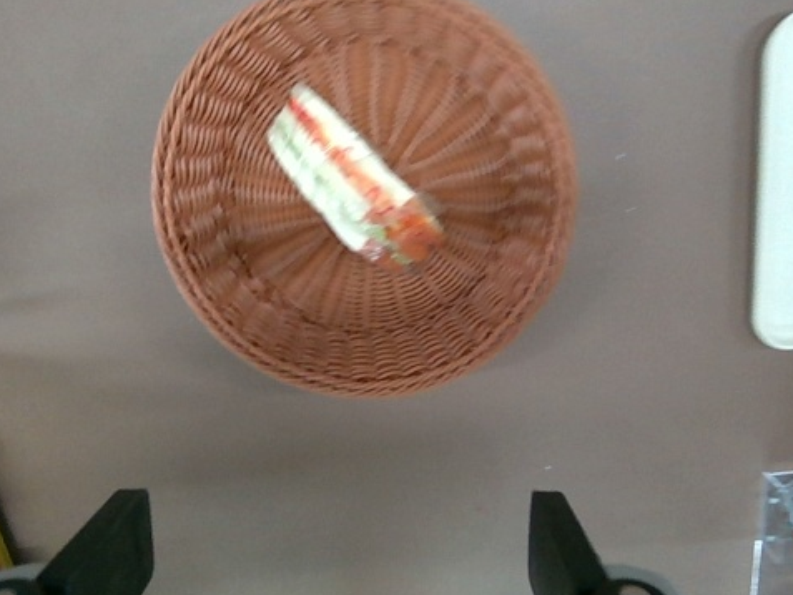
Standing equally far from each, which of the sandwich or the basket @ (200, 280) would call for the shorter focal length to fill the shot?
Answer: the basket
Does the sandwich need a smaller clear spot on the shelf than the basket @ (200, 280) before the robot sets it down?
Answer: yes
